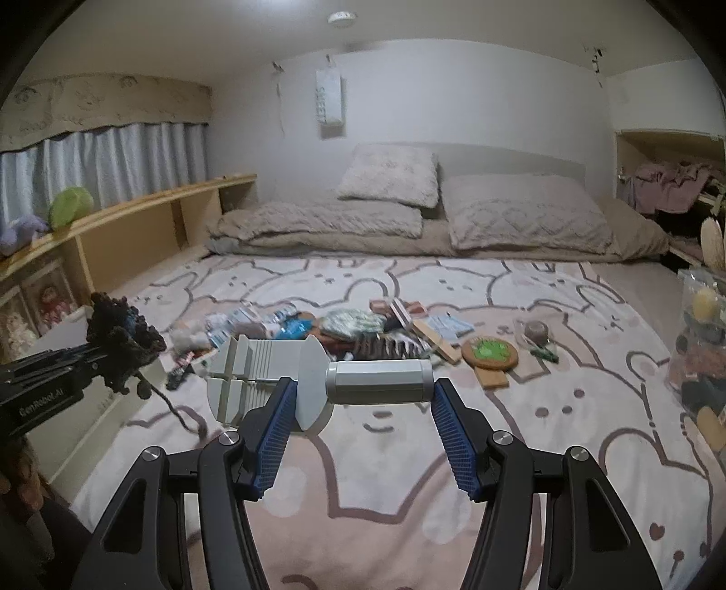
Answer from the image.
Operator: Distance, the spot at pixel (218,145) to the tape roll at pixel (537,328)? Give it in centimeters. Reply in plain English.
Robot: Estimated: 167.9 cm.
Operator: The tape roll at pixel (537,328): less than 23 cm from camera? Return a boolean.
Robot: false
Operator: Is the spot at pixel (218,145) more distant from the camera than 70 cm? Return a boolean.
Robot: true
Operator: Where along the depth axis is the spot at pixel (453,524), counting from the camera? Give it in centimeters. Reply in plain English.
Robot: Its depth is about 19.1 cm.
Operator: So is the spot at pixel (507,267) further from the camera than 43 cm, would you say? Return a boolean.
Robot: true
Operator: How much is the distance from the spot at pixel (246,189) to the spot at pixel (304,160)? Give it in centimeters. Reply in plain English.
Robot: Straight line: 36.0 cm.
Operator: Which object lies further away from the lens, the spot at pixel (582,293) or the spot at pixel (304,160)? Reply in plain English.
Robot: Farther: the spot at pixel (304,160)
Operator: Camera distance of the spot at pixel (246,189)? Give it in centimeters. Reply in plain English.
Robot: 130.5 cm.
